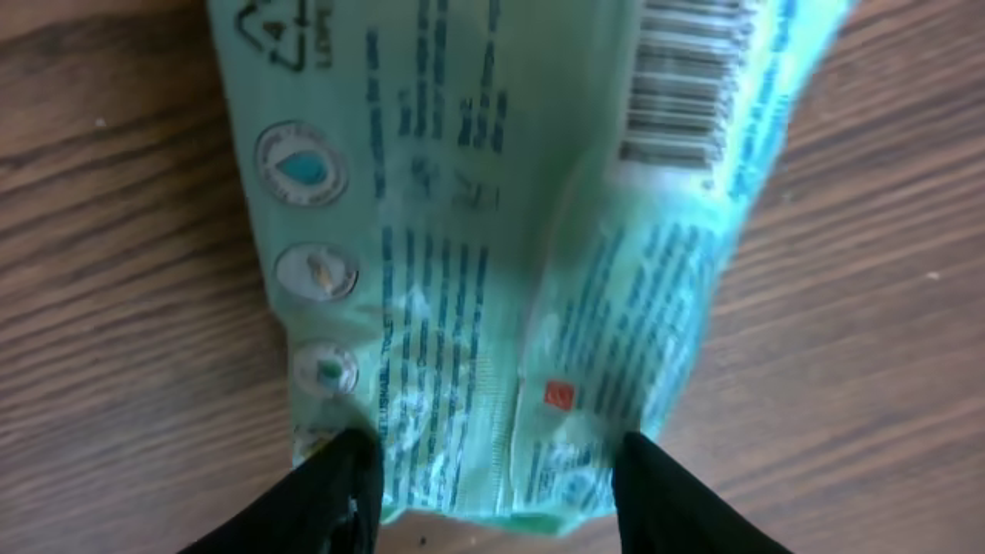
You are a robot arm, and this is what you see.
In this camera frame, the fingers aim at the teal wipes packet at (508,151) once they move up.
